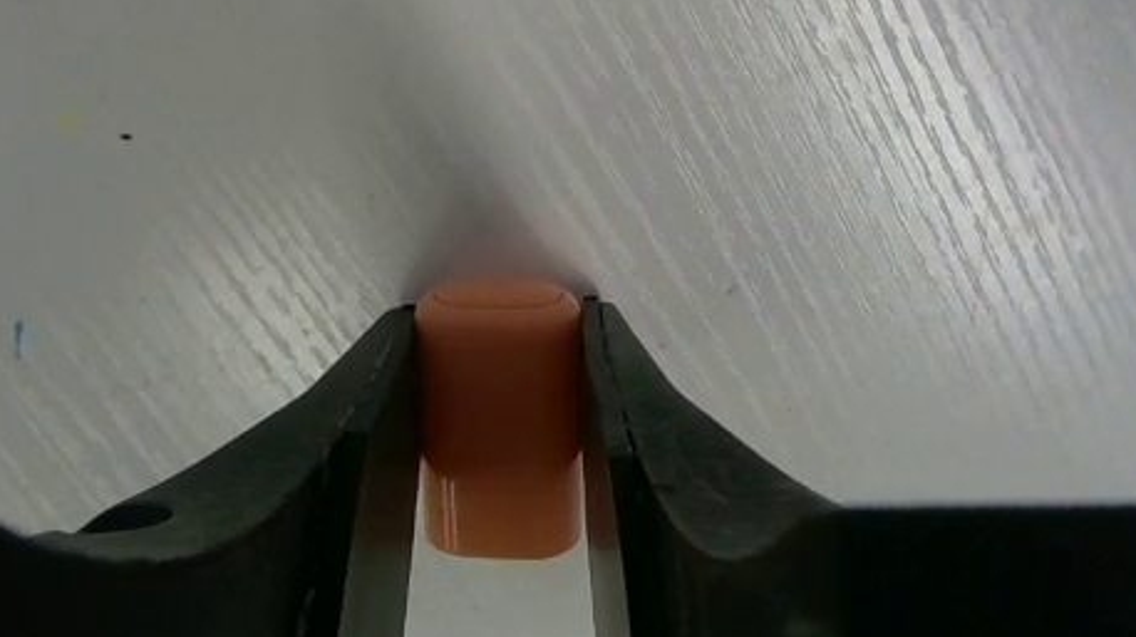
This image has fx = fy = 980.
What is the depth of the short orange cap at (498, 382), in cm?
14.7
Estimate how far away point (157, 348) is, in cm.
15.1
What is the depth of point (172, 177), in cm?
14.4
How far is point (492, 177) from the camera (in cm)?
14.5
